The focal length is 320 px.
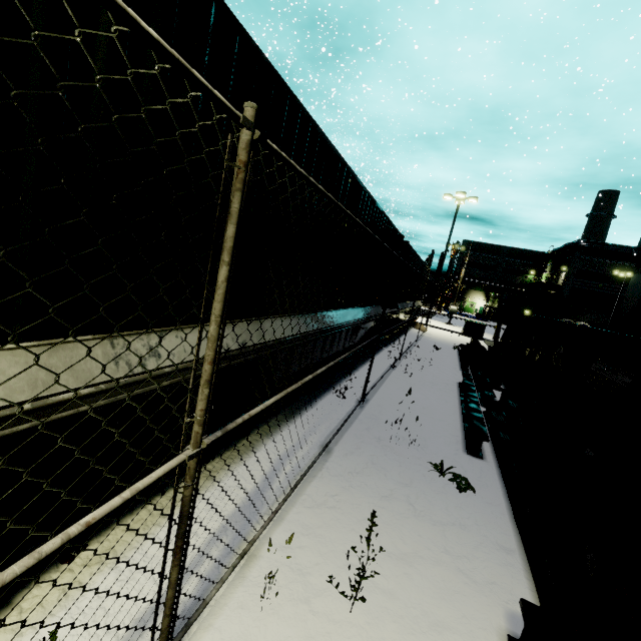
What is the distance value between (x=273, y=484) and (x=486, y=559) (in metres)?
2.34

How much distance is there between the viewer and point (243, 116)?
135cm

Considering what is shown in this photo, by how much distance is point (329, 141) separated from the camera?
4.27m

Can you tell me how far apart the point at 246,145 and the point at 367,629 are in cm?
333

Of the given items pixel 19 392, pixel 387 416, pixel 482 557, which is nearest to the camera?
pixel 19 392

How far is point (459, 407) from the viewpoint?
309 inches

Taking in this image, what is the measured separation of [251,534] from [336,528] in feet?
2.93

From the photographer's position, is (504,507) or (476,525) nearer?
(476,525)

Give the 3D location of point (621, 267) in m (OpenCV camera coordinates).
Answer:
(44.25, -7.73, 47.12)

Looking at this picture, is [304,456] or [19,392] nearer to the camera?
[19,392]

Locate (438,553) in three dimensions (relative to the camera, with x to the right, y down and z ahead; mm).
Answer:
(1198, 2371, 3264)

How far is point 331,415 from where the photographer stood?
562cm

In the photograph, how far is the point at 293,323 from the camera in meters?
4.43

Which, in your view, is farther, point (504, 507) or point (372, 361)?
point (372, 361)

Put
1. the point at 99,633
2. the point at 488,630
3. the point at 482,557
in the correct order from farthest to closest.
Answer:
the point at 482,557 → the point at 488,630 → the point at 99,633

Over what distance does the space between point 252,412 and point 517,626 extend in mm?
2918

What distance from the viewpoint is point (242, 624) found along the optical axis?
227 cm

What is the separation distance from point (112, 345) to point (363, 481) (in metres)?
3.42

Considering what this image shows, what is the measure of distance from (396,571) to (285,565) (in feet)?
3.37

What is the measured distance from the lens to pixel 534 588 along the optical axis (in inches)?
122

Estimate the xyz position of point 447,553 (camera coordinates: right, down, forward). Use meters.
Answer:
(1.30, 2.39, 3.28)

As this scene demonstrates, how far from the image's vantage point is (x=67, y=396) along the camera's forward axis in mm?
1742

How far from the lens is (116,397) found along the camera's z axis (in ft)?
6.65
